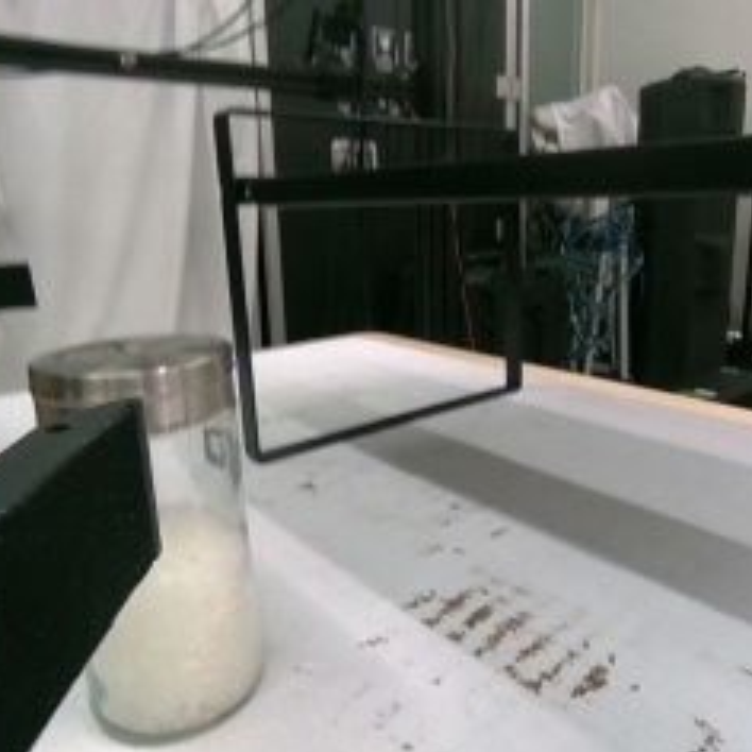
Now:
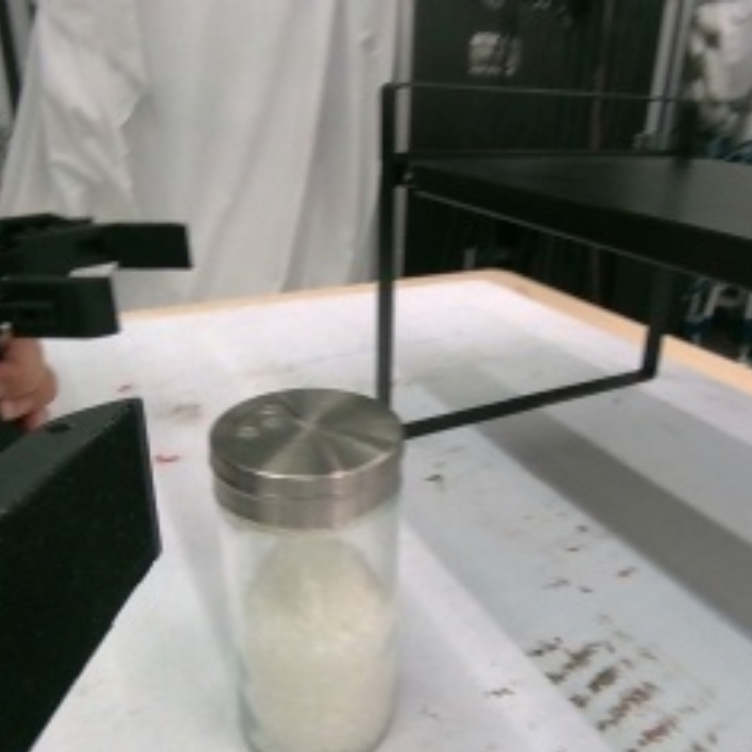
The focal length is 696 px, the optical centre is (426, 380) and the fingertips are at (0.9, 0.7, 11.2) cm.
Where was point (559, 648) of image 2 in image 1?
[433, 599]
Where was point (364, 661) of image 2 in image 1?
[216, 595]
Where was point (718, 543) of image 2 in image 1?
[585, 500]
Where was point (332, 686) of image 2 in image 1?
[183, 624]
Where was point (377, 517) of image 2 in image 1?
[208, 429]
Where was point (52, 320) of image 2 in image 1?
out of view
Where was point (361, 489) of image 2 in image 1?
[186, 388]
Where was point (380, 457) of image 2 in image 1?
[203, 359]
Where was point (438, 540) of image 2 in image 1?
[310, 532]
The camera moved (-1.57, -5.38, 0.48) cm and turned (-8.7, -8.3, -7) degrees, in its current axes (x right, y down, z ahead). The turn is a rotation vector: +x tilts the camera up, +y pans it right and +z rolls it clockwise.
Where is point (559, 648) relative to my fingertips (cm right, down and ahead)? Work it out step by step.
Same point in image 1: (433, 599)
Lens distortion: small
With the camera's turn undone = (433, 599) rotated by (8.7, 8.3, 7) degrees = (513, 494)
Disparity in y = 494 - 648 = -154 px
Pixels from centre = 494 - 380 = 114 px
Depth = (focal length × move down - pixels from centre × move ahead) / disparity = (696 × (-5.38) - 114 × 0.48) / (-154) = (-3744.48 - 54.72) / (-154) = -3799.2 / (-154) = 24.7 cm
Right of the camera = (x - centre x) × depth / focal length = (559 - 426) × 24.7 / 696 = 4.7 cm
Down from the camera = (y - centre y) × depth / focal length = (648 - 380) × 24.7 / 696 = 9.5 cm
From the fingertips = (right, down, depth) - fingertips = (4.7, 9.5, 24.7) - (0.9, 0.7, 11.2) = (3.8, 8.8, 13.5) cm
Between the fingers? no
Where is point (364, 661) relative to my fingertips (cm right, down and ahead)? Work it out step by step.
Same point in image 1: (216, 595)
Lens distortion: small
With the camera's turn undone = (216, 595) rotated by (8.7, 8.3, 7) degrees = (310, 459)
Disparity in y = 459 - 661 = -202 px
Pixels from centre = 459 - 380 = 79 px
Depth = (focal length × move down - pixels from centre × move ahead) / disparity = (696 × (-5.38) - 79 × 0.48) / (-202) = (-3744.48 - 37.92) / (-202) = -3782.4 / (-202) = 18.7 cm
Right of the camera = (x - centre x) × depth / focal length = (364 - 426) × 18.7 / 696 = -1.7 cm
Down from the camera = (y - centre y) × depth / focal length = (661 - 380) × 18.7 / 696 = 7.5 cm
From the fingertips = (right, down, depth) - fingertips = (-1.7, 7.5, 18.7) - (0.9, 0.7, 11.2) = (-2.6, 6.8, 7.5) cm
Between the fingers? no
